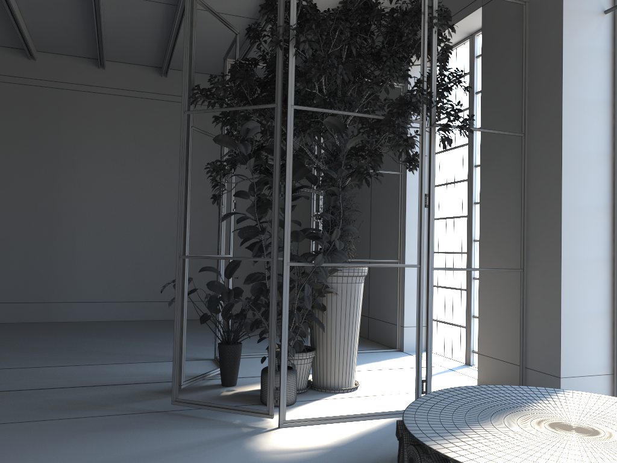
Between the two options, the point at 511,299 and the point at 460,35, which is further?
the point at 460,35

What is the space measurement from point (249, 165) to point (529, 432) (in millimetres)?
2388

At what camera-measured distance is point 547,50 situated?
431 centimetres

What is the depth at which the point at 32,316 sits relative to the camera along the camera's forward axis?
843 centimetres

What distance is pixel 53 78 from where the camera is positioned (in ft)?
28.3

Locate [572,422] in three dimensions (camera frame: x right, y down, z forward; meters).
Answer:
(1.37, 0.99, 2.77)

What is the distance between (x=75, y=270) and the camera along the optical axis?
8.66m

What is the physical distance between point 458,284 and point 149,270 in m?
5.26

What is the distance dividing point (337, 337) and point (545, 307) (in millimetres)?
1714

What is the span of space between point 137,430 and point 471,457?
7.54ft

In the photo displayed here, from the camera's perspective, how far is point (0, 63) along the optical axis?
8.38m

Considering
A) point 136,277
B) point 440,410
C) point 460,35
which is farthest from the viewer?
point 136,277

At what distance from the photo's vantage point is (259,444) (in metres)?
3.39

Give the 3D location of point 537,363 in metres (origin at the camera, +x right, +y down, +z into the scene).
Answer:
(1.84, 1.06, 4.29)

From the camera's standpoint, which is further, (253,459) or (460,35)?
(460,35)

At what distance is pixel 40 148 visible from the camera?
8.54 metres

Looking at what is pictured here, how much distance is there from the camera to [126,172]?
29.4 ft

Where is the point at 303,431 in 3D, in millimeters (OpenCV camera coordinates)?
(-35, 1362, 3632)

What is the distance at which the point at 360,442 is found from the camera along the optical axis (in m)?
3.46

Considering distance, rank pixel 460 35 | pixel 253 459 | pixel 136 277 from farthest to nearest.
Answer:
pixel 136 277
pixel 460 35
pixel 253 459

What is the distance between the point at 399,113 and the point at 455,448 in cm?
244

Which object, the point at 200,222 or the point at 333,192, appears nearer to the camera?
the point at 333,192

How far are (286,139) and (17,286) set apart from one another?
6.54 meters
